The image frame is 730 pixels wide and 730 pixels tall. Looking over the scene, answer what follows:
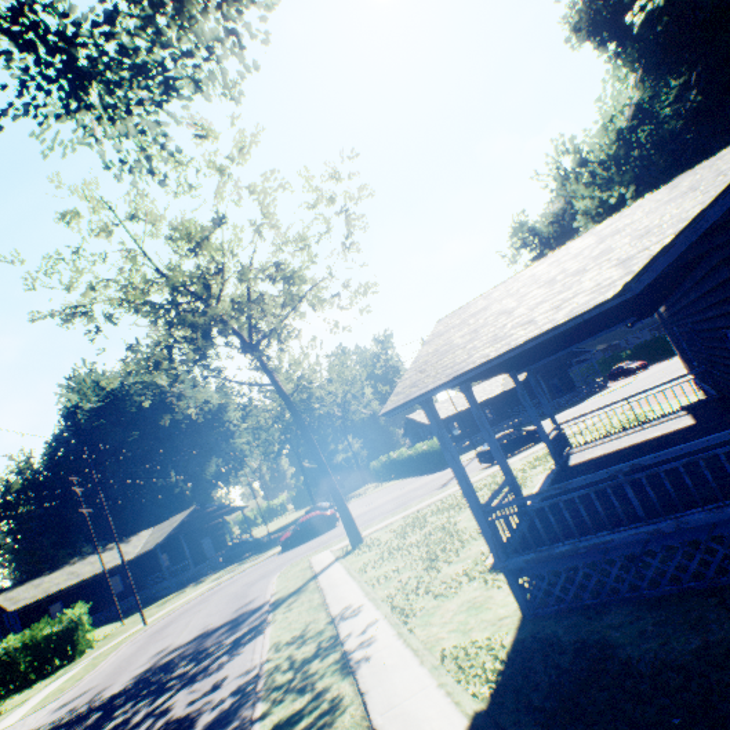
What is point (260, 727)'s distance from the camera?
772cm

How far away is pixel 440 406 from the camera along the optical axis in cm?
5647

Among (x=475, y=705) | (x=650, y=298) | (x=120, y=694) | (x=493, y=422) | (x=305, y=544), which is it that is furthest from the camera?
(x=493, y=422)

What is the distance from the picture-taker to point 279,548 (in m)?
35.1

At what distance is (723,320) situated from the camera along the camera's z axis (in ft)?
26.4

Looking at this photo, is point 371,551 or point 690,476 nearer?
point 690,476

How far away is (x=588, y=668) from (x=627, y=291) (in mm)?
5179

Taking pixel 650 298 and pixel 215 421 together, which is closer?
pixel 650 298

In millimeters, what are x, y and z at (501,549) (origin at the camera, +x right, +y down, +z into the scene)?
(2537, 3465, 8041)

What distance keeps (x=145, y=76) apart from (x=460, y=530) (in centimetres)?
1892

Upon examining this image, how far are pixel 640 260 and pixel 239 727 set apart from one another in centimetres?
1125

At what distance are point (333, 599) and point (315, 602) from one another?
965 mm

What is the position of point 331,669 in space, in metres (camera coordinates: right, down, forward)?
(-0.70, 6.43, 8.84)

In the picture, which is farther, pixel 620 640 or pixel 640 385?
pixel 640 385

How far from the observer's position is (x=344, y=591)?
14351 mm

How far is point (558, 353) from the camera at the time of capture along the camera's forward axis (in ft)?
56.1

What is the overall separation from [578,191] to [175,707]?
25.6m

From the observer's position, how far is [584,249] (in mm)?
10106

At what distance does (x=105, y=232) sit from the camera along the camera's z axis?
63.4 ft

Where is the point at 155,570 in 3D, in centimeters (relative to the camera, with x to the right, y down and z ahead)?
(-2152, 2117, 4348)

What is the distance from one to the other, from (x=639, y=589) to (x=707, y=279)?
5.24 metres

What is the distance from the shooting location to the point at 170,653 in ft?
54.7

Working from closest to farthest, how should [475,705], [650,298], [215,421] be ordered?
[475,705]
[650,298]
[215,421]
